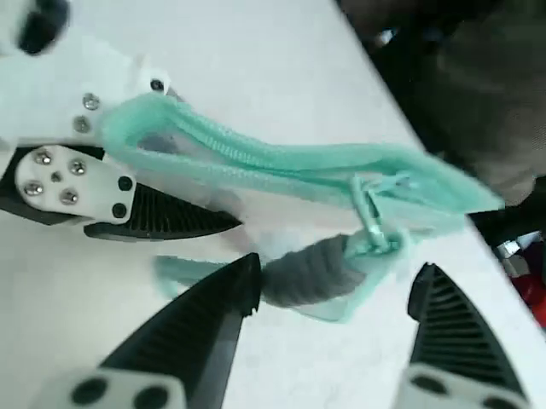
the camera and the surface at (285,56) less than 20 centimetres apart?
no
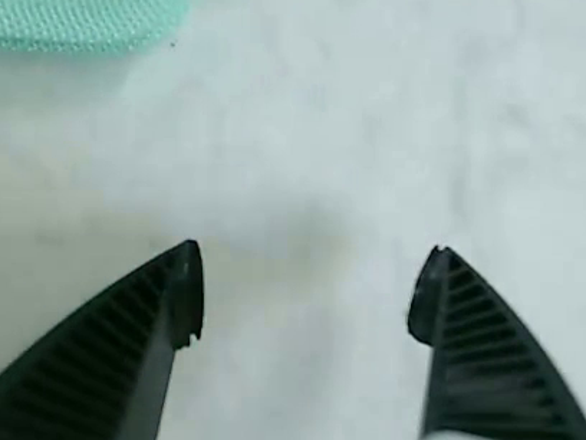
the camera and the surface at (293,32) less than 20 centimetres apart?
yes
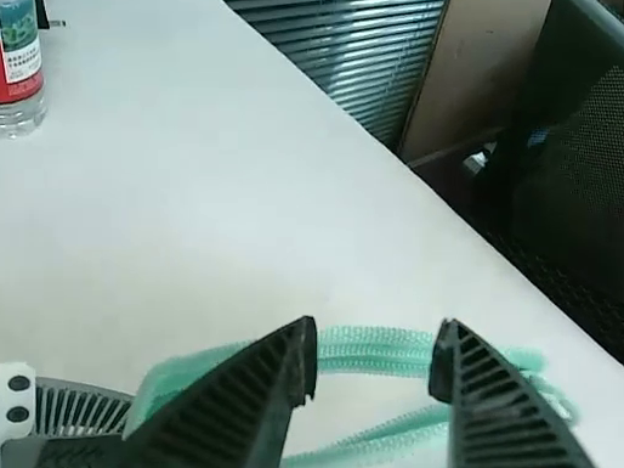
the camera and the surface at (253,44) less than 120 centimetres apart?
yes
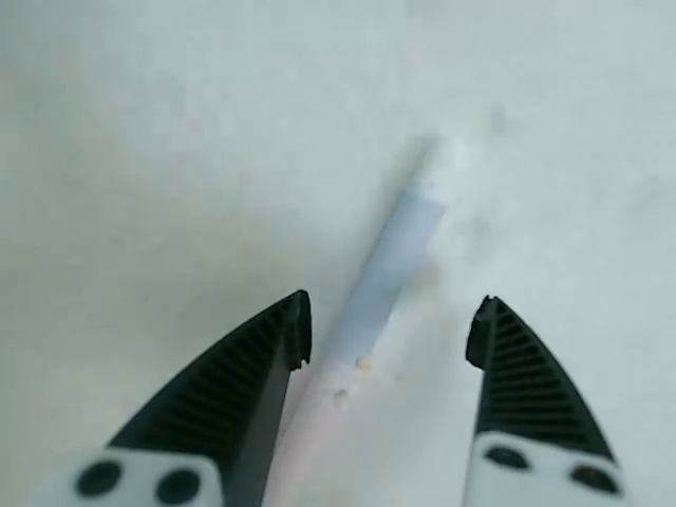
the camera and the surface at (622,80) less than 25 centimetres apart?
yes
